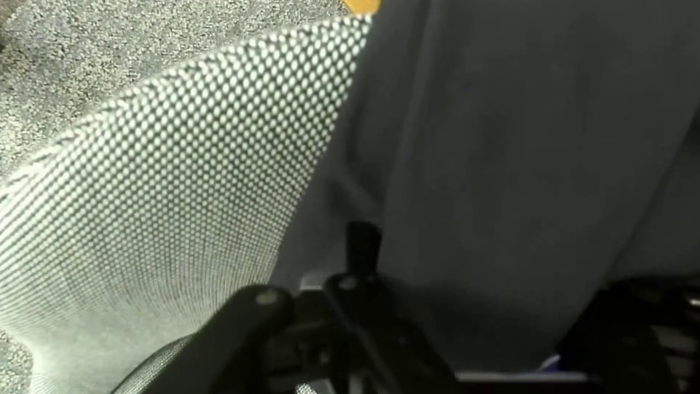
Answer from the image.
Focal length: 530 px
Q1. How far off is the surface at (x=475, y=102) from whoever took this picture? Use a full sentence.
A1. The distance between the lens and the surface at (x=475, y=102) is 11.3 cm.

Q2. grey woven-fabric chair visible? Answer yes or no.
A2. yes

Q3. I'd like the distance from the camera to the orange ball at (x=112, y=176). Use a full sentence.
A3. I don't see the orange ball anywhere in the frame.

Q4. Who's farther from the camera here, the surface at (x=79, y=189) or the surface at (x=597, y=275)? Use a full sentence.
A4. Seen from the camera, of the surface at (x=79, y=189) and the surface at (x=597, y=275) the further one is the surface at (x=79, y=189).

